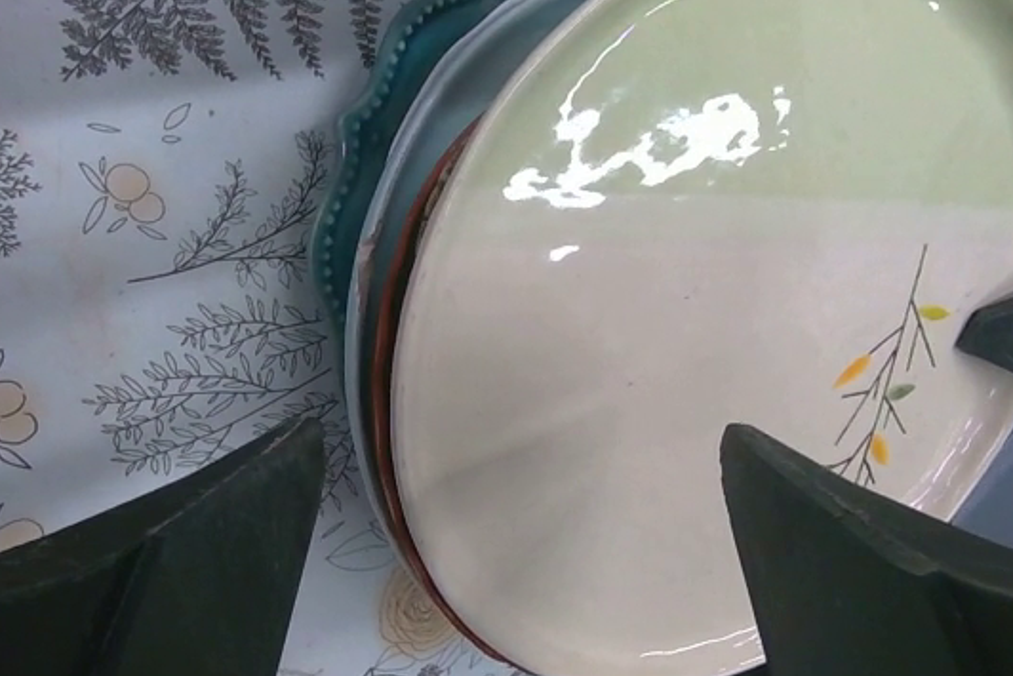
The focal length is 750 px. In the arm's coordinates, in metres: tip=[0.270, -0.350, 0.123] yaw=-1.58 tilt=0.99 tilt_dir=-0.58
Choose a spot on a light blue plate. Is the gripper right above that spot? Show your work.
Light blue plate: pixel (473, 75)
Spot straight below the gripper: (475, 428)
Gap right in the picture ≈ 0.012 m
Gap up in the picture ≈ 0.080 m
Picture right, in the arm's axes = (cos(yaw), sin(yaw)) = (cos(-1.58), sin(-1.58)) = (-0.009, -1.000)
Picture up, in the arm's axes = (-sin(yaw), cos(yaw)) = (1.000, -0.009)
Move = gap right × picture right + gap up × picture up = 0.012 × (-0.009, -1.000) + 0.080 × (1.000, -0.009) = (0.080, -0.013) m
Target = tip + move = (0.270, -0.350) + (0.080, -0.013) = (0.350, -0.363) m
Distance to move = √(0.080² + (-0.013)²) = 0.081 m
Lined up (within 0.02 m)? 0.081 ≥ 0.02, so no
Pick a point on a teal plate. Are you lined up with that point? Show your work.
Teal plate: pixel (442, 14)
Spot straight below the gripper: (475, 428)
Gap right in the picture ≈ 0.027 m (as if seen from straight overhead; perspective puts the point's pixel left of the landing spot)
Gap up in the picture ≈ 0.106 m
Picture right, in the arm's axes = (cos(yaw), sin(yaw)) = (cos(-1.58), sin(-1.58)) = (-0.009, -1.000)
Picture up, in the arm's axes = (-sin(yaw), cos(yaw)) = (1.000, -0.009)
Move = gap right × picture right + gap up × picture up = 0.027 × (-0.009, -1.000) + 0.106 × (1.000, -0.009) = (0.106, -0.028) m
Target = tip + move = (0.270, -0.350) + (0.106, -0.028) = (0.376, -0.378) m
Distance to move = √(0.106² + (-0.028)²) = 0.110 m
Lined up (within 0.02 m)? 0.110 ≥ 0.02, so no
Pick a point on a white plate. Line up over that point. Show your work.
White plate: pixel (743, 198)
Spot straight below the gripper: (475, 428)
Gap right in the picture ≈ 0.067 m
Gap up in the picture ≈ 0.052 m
Picture right, in the arm's axes = (cos(yaw), sin(yaw)) = (cos(-1.58), sin(-1.58)) = (-0.009, -1.000)
Picture up, in the arm's axes = (-sin(yaw), cos(yaw)) = (1.000, -0.009)
Move = gap right × picture right + gap up × picture up = 0.067 × (-0.009, -1.000) + 0.052 × (1.000, -0.009) = (0.051, -0.067) m
Target = tip + move = (0.270, -0.350) + (0.051, -0.067) = (0.321, -0.417) m
Distance to move = √(0.051² + (-0.067)²) = 0.084 m
Already lined up (within 0.02 m)? 0.084 ≥ 0.02, so no
